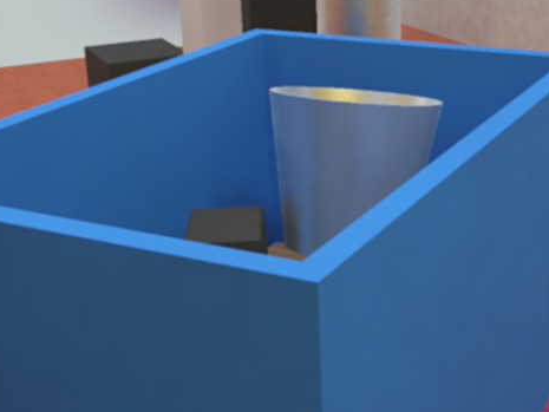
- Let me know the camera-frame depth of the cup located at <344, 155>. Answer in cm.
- Approximately 47.2 cm.
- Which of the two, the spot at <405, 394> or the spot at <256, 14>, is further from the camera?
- The spot at <256, 14>.
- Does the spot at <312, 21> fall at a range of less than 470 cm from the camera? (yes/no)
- Yes.
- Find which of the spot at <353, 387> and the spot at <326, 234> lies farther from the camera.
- The spot at <326, 234>.
